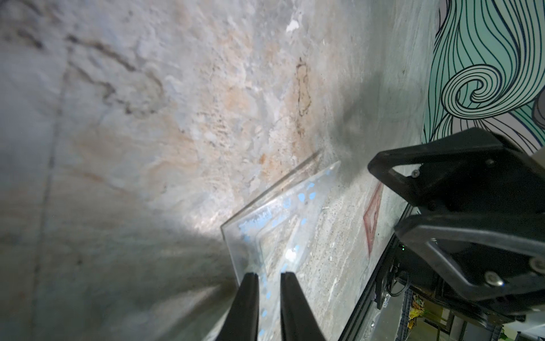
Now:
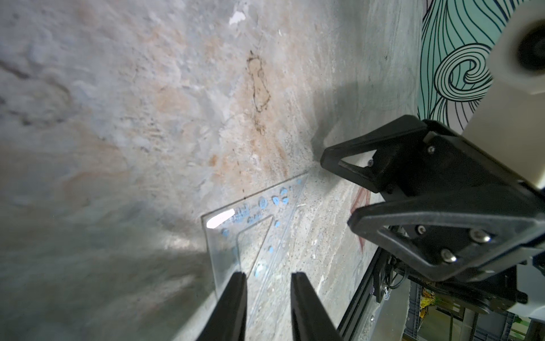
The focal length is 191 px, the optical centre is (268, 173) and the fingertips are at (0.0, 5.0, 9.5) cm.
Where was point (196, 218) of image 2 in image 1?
[244, 212]
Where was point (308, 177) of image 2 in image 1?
[333, 181]
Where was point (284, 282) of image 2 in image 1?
[305, 281]
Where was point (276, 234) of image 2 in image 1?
[303, 234]
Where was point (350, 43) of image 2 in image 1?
[376, 56]
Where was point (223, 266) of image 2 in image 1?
[260, 260]
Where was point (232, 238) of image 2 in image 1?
[269, 234]
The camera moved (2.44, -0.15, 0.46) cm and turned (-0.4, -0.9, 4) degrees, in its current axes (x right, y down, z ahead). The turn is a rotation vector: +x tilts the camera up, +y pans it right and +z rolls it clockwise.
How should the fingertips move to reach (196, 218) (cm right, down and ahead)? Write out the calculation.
In image 1: (244, 212)
Lens distortion: small
Corrected for the turn = (244, 212) rotated by (0.4, 0.9, -4) degrees = (250, 212)
Shift in x = 250 − 196 = 54 px
Pixels from centre = 250 − 268 = -18 px
Depth = (focal length × move right − pixels from centre × move ahead) ÷ shift = (191 × 2.44 − (-18) × 0.46) ÷ 54 = (466.04 − (-8.28)) ÷ 54 = 474.32 ÷ 54 = 8.8 cm
Right of the camera ≈ -3.3 cm
Down from the camera ≈ 1.9 cm
Offset = (right, down, depth) − fingertips = (-3.3, 1.9, 8.8) − (0.0, 5.0, 9.5) = (-3.3, -3.1, -0.7) cm
If I closed now, would that point be between the fingertips? no
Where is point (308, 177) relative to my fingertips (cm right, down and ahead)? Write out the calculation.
In image 1: (333, 181)
Lens distortion: small
Corrected for the turn = (333, 181) rotated by (0.4, 0.9, -4) degrees = (337, 175)
Shift in x = 337 − 308 = 29 px
Pixels from centre = 337 − 268 = 69 px
Depth = (focal length × move right − pixels from centre × move ahead) ÷ shift = (191 × 2.44 − 69 × 0.46) ÷ 29 = (466.04 − 31.74) ÷ 29 = 434.3 ÷ 29 = 15.0 cm
Right of the camera = (x − centre x) × depth ÷ focal length = (308 − 268) × 15.0 ÷ 191 = 3.1 cm
Down from the camera = (y − centre y) × depth ÷ focal length = (177 − 173) × 15.0 ÷ 191 = 0.3 cm
Offset = (right, down, depth) − fingertips = (3.1, 0.3, 15.0) − (0.0, 5.0, 9.5) = (3.1, -4.7, 5.5) cm
If I closed now, would that point be between the fingertips? no
